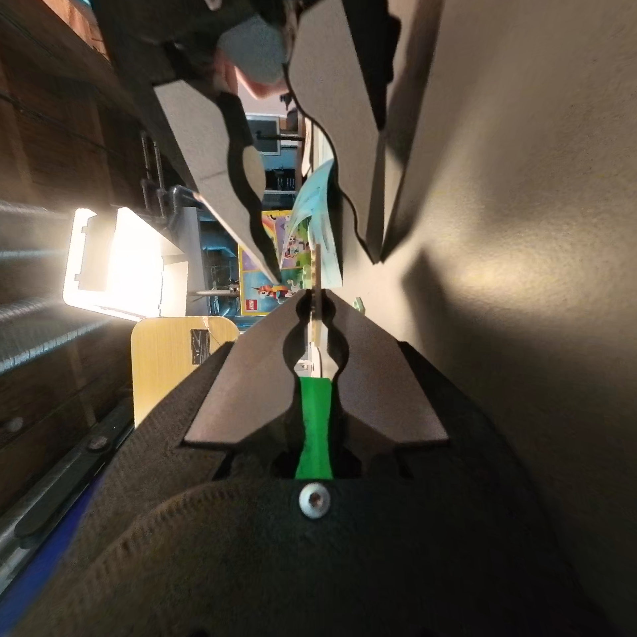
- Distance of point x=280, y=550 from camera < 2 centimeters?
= Nope
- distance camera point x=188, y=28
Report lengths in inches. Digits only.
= 3.6
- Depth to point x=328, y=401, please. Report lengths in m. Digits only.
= 0.305
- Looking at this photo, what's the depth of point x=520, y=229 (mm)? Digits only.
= 61
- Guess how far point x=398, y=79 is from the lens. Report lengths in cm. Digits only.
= 12.4
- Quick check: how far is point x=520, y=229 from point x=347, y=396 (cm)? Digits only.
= 5.9
